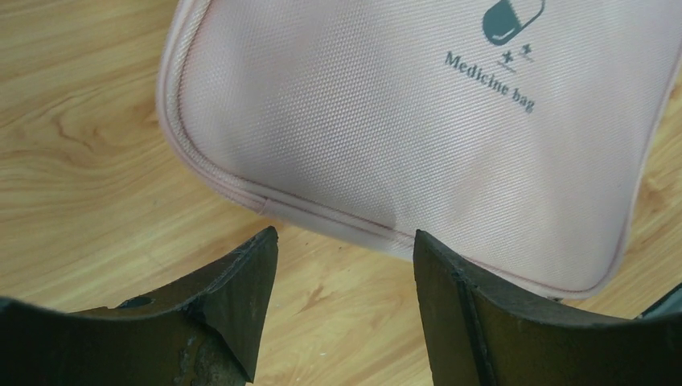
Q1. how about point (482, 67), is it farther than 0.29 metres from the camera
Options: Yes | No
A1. No

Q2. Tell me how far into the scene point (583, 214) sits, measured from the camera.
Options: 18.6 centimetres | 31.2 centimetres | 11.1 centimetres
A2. 18.6 centimetres

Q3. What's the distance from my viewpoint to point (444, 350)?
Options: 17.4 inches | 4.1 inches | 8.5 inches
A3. 4.1 inches

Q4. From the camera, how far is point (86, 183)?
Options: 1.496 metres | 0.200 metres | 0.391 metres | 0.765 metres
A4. 0.200 metres

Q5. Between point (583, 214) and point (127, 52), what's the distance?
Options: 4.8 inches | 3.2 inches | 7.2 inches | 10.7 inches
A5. 10.7 inches

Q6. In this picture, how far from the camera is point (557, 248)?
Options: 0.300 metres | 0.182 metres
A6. 0.182 metres

